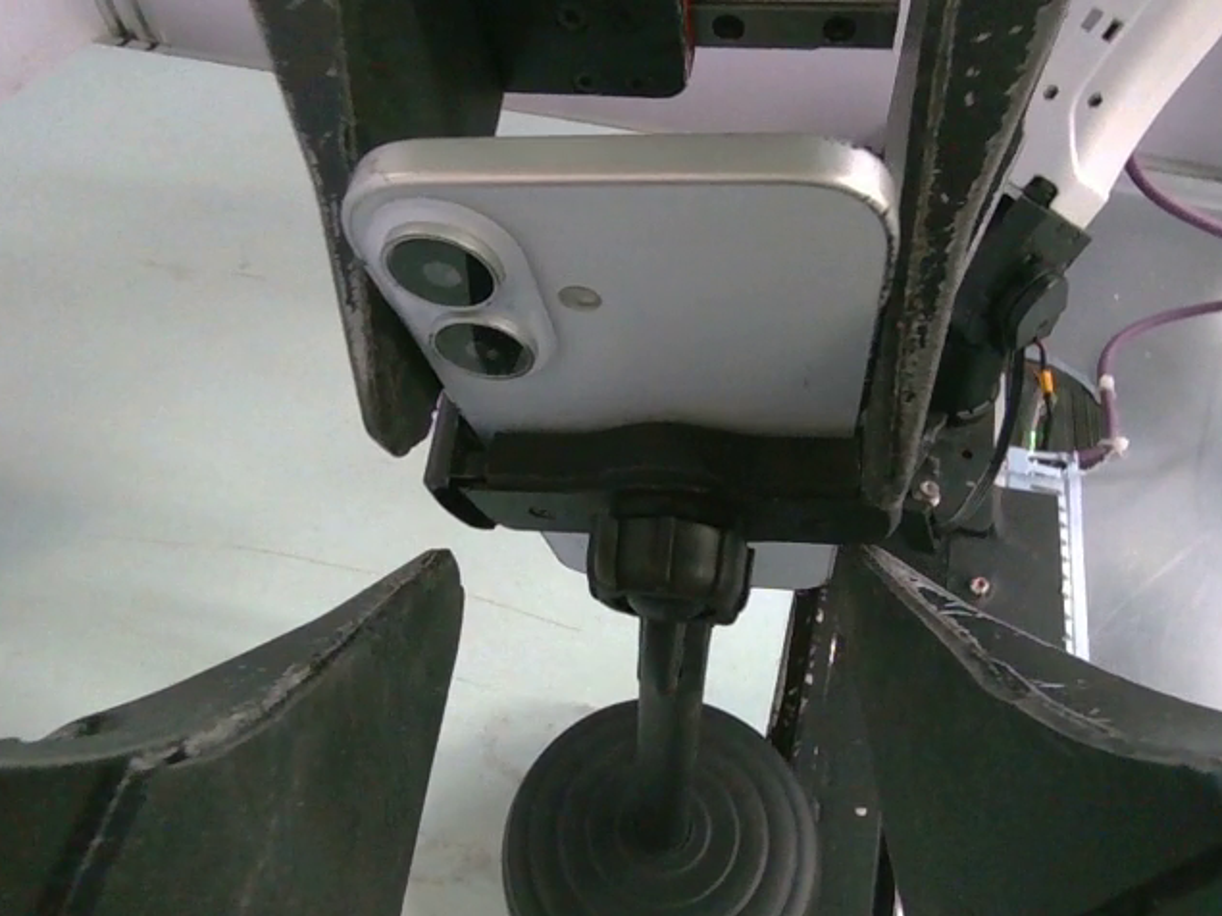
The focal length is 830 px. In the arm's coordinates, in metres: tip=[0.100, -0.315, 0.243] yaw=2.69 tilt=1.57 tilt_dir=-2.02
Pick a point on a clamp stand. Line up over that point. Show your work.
Clamp stand: at (657, 865)
Spot straight below the gripper: (640, 561)
Error right in the image ~ 0.007 m
Error up in the image ~ -0.010 m
Image right, in the arm's axes = (cos(yaw), sin(yaw)) = (cos(2.69), sin(2.69)) = (-0.900, 0.436)
Image up, in the arm's axes = (-sin(yaw), cos(yaw)) = (-0.436, -0.900)
Move = error right * image right + error up * image up = 0.007 * (-0.900, 0.436) + (-0.010) * (-0.436, -0.900) = (-0.002, 0.012) m
New position = tip + move = (0.100, -0.315) + (-0.002, 0.012) = (0.098, -0.303) m
Length of the move = sqrt((-0.002)**2 + 0.012**2) = 0.012 m
Lined up before the move (within 0.02 m)? 0.012 < 0.02, so yes
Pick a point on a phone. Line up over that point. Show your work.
Phone: at (628, 278)
Spot straight below the gripper: (640, 561)
Error right in the image ~ -0.002 m
Error up in the image ~ 0.007 m
Image right, in the arm's axes = (cos(yaw), sin(yaw)) = (cos(2.69), sin(2.69)) = (-0.900, 0.436)
Image up, in the arm's axes = (-sin(yaw), cos(yaw)) = (-0.436, -0.900)
Move = error right * image right + error up * image up = -0.002 * (-0.900, 0.436) + 0.007 * (-0.436, -0.900) = (-0.001, -0.007) m
New position = tip + move = (0.100, -0.315) + (-0.001, -0.007) = (0.099, -0.322) m
Length of the move = sqrt((-0.001)**2 + (-0.007)**2) = 0.007 m
Lined up before the move (within 0.02 m)? 0.007 < 0.02, so yes
